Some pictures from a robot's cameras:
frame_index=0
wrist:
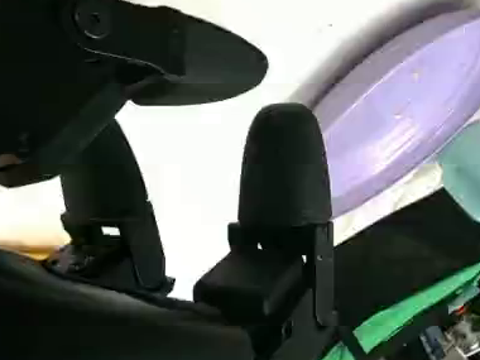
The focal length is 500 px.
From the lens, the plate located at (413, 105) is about 35.6cm away.
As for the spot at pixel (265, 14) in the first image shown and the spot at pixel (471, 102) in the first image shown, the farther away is the spot at pixel (471, 102) in the first image shown.
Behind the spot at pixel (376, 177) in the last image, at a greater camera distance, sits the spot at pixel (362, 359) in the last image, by 41.4cm.
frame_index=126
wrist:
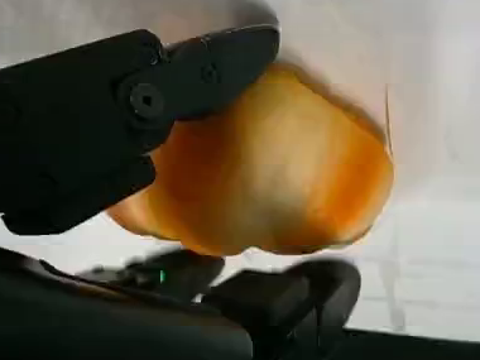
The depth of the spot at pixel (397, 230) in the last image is 23.3cm.
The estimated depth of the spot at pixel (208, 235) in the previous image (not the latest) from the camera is 35.5cm.
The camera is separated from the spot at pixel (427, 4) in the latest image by 11.6cm.
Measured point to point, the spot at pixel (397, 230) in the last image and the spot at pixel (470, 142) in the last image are 8.3cm apart.
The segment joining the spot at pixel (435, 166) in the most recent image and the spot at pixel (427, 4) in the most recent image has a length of 7.5cm.
